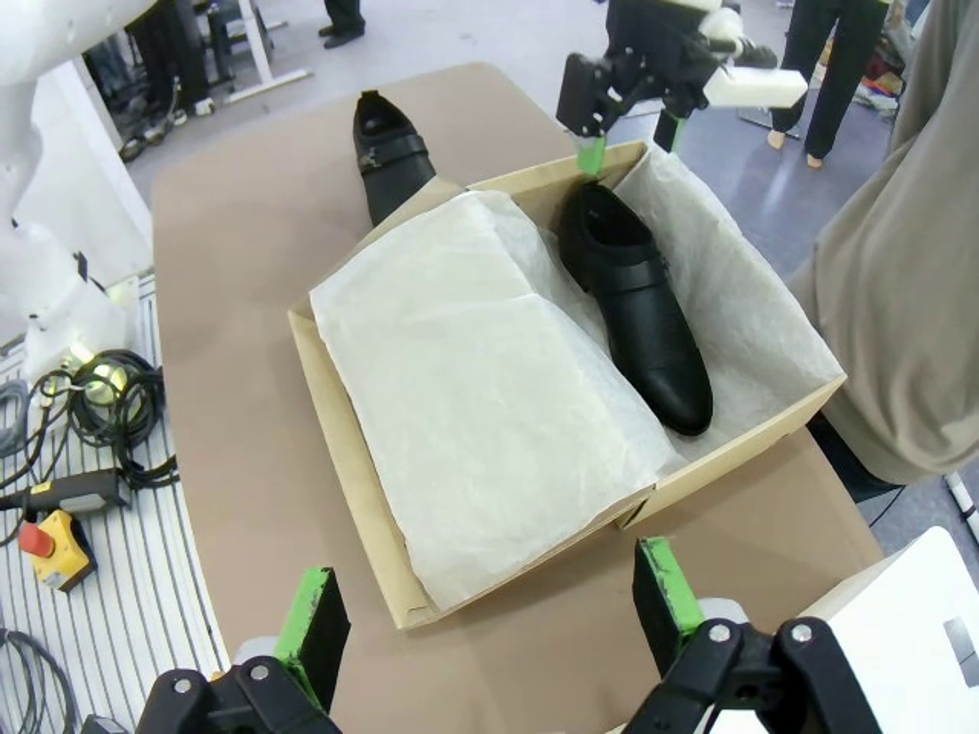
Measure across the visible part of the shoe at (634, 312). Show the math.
Actual size ≈ 6.4 cm
Edge pixels: (607, 326), (673, 293)
Apparent size = √((673 − 607)² + (326 − 293)²) = 74 px
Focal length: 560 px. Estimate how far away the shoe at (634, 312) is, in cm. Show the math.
Depth = focal length × actual size / apparent size = 560 × 6.4 / 74 = 48.4 cm
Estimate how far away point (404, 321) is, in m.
0.414
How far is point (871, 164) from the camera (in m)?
1.607
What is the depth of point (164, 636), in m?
0.471
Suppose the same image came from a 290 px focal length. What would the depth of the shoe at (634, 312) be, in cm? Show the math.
Depth = focal length × actual size / apparent size = 290 × 6.4 / 74 = 25.1 cm
